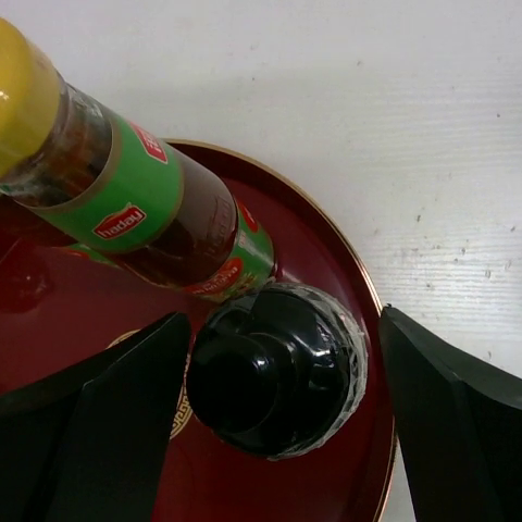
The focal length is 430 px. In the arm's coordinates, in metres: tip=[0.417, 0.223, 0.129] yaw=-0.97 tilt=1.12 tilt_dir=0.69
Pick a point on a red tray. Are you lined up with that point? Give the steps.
Red tray: pixel (33, 309)
Going straight down, the gripper lands at: (283, 320)
Offset right in the picture ~ -0.194 m
Offset up in the picture ~ 0.025 m
Picture right, in the arm's axes = (cos(yaw), sin(yaw)) = (cos(-0.97), sin(-0.97)) = (0.565, -0.825)
Picture up, in the arm's axes = (-sin(yaw), cos(yaw)) = (0.825, 0.565)
Move = offset right * picture right + offset up * picture up = -0.194 * (0.565, -0.825) + 0.025 * (0.825, 0.565) = (-0.089, 0.174) m
New position = tip + move = (0.417, 0.223) + (-0.089, 0.174) = (0.328, 0.397) m
Distance to move = sqrt((-0.089)**2 + 0.174**2) = 0.195 m
Lined up (within 0.02 m)? 0.195 >= 0.02, so no
